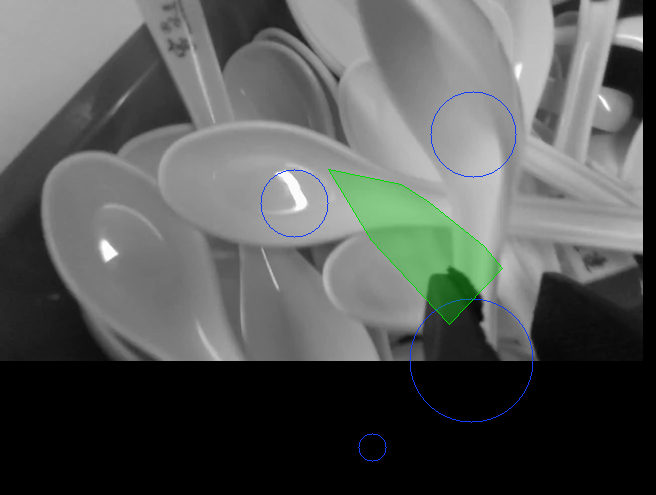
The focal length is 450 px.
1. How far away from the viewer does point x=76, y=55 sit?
25.2 centimeters
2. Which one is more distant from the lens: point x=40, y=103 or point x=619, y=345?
point x=40, y=103
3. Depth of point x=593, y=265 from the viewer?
22.1 centimeters
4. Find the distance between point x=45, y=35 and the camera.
25.6 centimeters
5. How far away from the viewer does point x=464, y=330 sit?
8.8 centimeters
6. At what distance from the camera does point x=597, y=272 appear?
22.0 centimeters
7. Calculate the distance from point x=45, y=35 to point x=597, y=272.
31.6 centimeters
